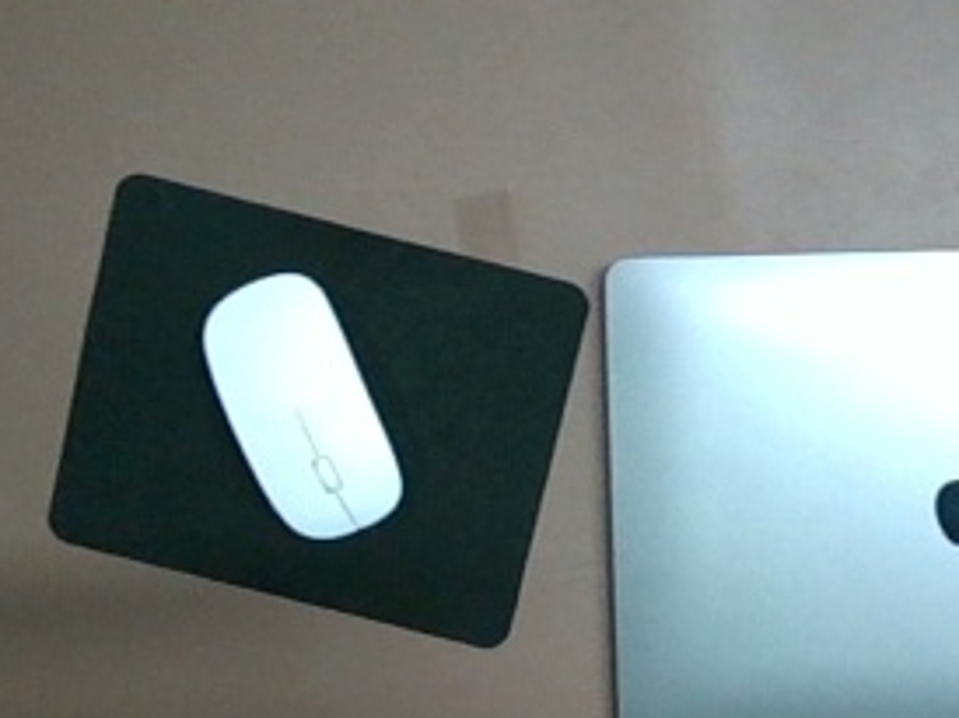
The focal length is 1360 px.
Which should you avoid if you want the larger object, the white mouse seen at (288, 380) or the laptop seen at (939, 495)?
The white mouse
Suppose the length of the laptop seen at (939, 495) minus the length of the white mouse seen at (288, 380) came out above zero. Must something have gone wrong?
No
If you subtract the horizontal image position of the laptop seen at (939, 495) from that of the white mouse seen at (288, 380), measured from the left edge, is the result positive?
No
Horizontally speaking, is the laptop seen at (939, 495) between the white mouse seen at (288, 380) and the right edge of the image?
Yes
